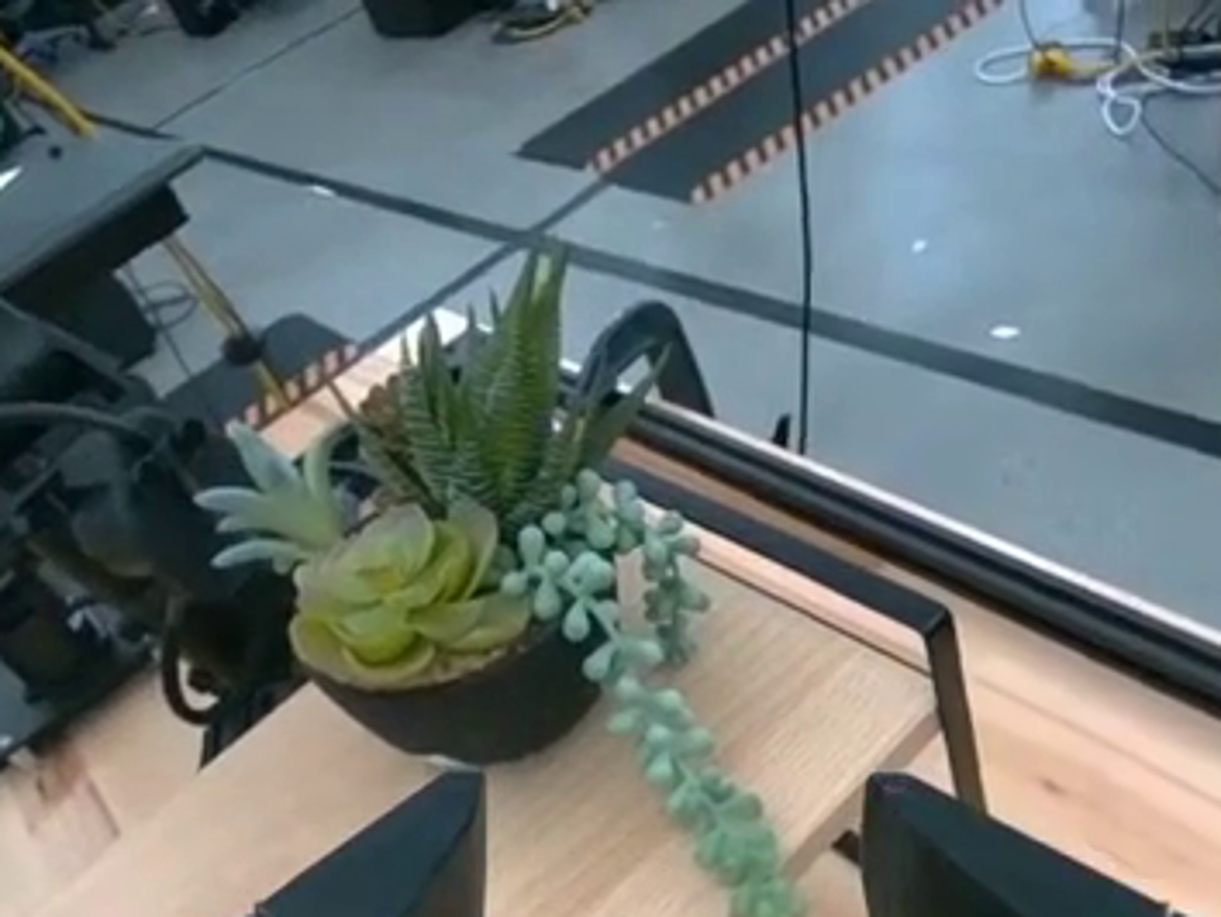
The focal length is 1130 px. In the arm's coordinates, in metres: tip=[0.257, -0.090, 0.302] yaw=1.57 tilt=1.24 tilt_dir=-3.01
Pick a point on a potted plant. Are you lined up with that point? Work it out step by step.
Potted plant: at (453, 601)
Going straight down, the gripper lands: below the picture
Gap right in the picture ≈ -0.086 m
Gap up in the picture ≈ 0.174 m
Picture right, in the arm's axes = (cos(yaw), sin(yaw)) = (cos(1.57), sin(1.57)) = (0.001, 1.000)
Picture up, in the arm's axes = (-sin(yaw), cos(yaw)) = (-1.000, 0.001)
Move = gap right × picture right + gap up × picture up = -0.086 × (0.001, 1.000) + 0.174 × (-1.000, 0.001) = (-0.174, -0.086) m
Goal = tip + move = (0.257, -0.090) + (-0.174, -0.086) = (0.083, -0.176) m
Distance to move = √((-0.174)² + (-0.086)²) = 0.194 m
Lined up (within 0.02 m)? 0.194 ≥ 0.02, so no
